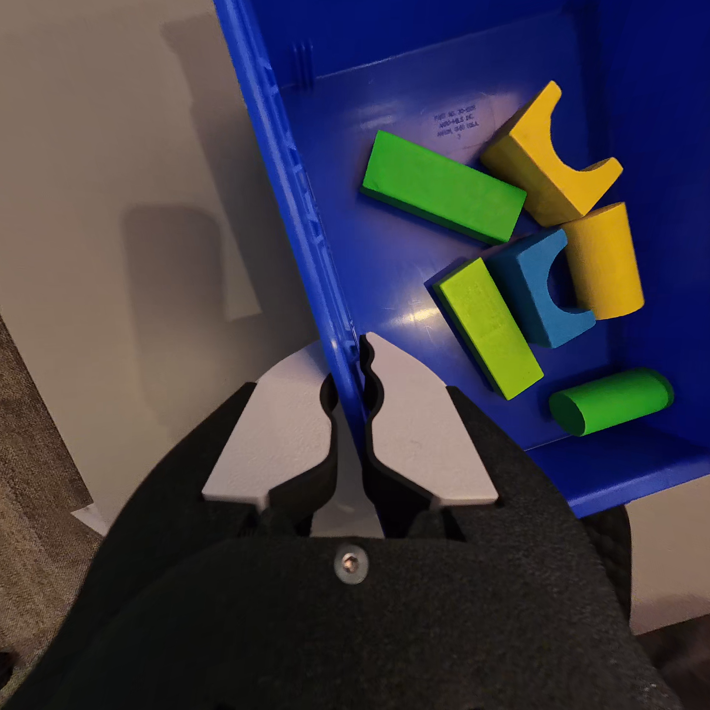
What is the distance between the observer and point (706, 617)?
0.306 meters

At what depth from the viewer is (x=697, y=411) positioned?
182mm

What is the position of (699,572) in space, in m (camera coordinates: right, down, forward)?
(0.313, 0.197, 0.271)

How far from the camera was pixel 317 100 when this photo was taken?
0.525ft

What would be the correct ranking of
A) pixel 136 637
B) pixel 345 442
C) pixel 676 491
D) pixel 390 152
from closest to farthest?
pixel 136 637 → pixel 390 152 → pixel 345 442 → pixel 676 491

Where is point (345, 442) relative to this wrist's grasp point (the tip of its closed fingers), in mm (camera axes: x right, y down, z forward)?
(-6, 69, 63)

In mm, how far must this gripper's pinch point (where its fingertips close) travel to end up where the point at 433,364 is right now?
78

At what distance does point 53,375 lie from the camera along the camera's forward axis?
0.583 ft

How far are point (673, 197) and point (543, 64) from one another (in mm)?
103

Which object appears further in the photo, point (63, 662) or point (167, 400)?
point (167, 400)

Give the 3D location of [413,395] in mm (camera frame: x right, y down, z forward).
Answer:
(18, 13, 92)

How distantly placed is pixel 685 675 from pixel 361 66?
60.5cm

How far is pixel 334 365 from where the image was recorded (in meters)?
0.098

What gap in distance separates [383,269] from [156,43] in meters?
0.160

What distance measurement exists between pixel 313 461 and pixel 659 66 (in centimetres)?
25.0

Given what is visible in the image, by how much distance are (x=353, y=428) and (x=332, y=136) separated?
0.158 m

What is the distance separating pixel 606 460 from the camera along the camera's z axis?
0.195 m

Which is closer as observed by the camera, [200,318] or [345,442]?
[200,318]

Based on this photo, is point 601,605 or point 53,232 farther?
point 53,232

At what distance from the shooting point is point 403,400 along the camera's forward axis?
0.090m

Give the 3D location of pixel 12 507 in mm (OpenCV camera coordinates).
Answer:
(-1064, 473, 926)

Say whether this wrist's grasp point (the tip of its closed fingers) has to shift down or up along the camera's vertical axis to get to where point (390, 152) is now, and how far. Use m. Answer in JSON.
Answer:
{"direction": "up", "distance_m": 0.099}

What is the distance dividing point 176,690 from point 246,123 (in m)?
0.211

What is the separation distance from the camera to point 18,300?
0.167 metres

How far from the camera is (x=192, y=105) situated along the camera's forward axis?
156mm

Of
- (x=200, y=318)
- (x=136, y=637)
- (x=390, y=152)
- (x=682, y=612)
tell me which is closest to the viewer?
(x=136, y=637)

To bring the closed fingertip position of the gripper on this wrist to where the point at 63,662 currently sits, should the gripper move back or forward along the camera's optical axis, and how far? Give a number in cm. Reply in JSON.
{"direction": "back", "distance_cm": 10.3}
